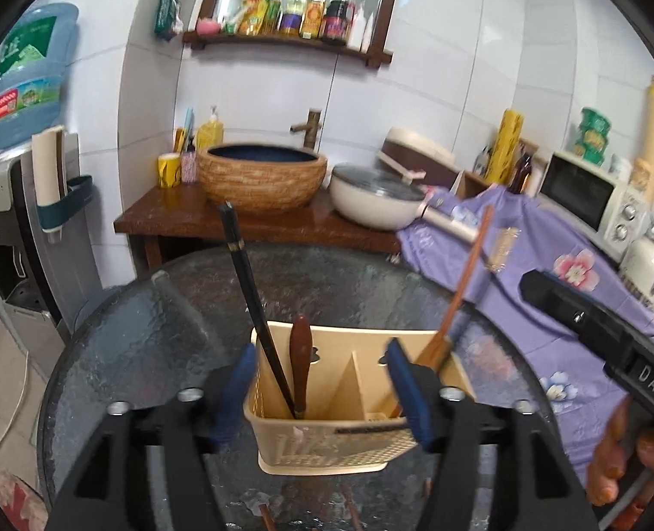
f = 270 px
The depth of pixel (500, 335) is 17.4 inches.
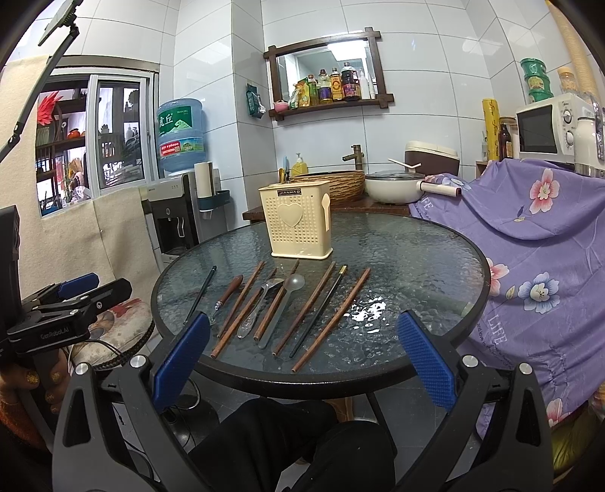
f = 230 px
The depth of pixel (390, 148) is 48.4 inches.
